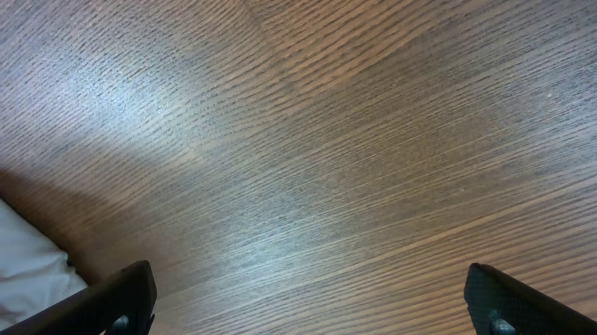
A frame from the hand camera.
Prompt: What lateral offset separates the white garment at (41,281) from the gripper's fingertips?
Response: 22 centimeters to the left, more or less.

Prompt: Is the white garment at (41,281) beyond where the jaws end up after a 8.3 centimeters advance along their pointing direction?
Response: yes

